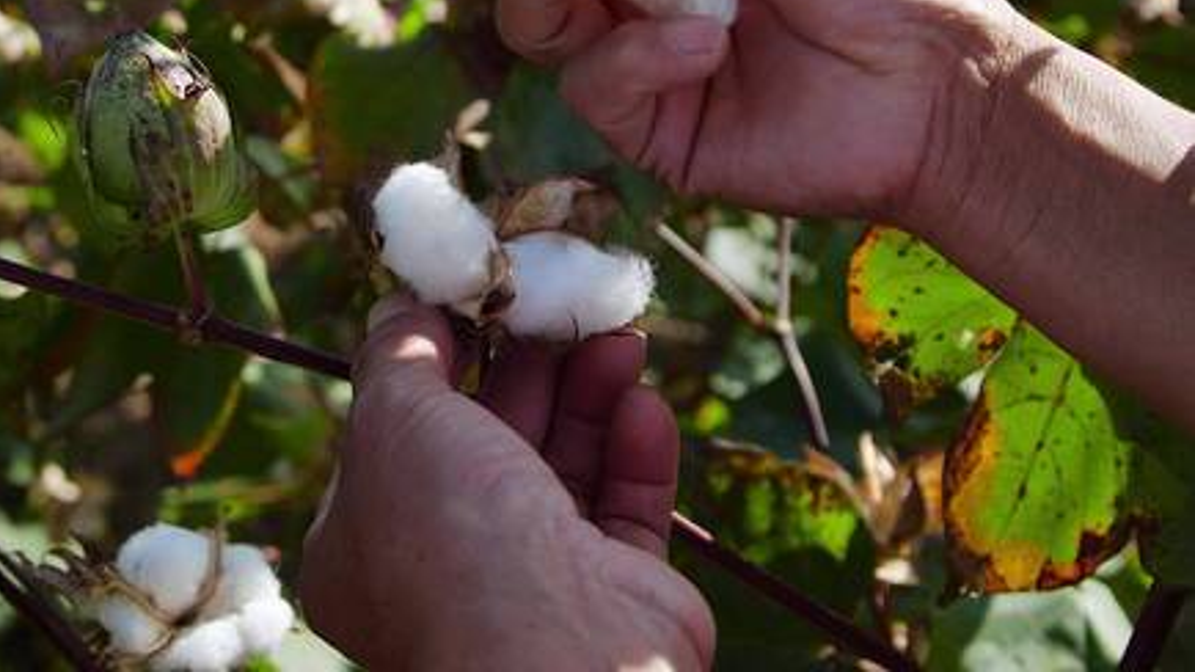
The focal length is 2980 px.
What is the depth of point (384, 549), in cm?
68.2
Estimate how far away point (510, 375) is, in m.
0.765
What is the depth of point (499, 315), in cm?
74.7
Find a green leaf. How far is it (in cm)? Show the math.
Location: (1036, 475)
Endpoints: (1025, 588), (1047, 340)
Size in pixels = sqrt((1047 - 1025)**2 + (588 - 340)**2) = 249 px
True size ~ 6.8 cm
Distance = focal length * true size / size in pixels = 2980 * 6.8 / 249 = 81.4 cm
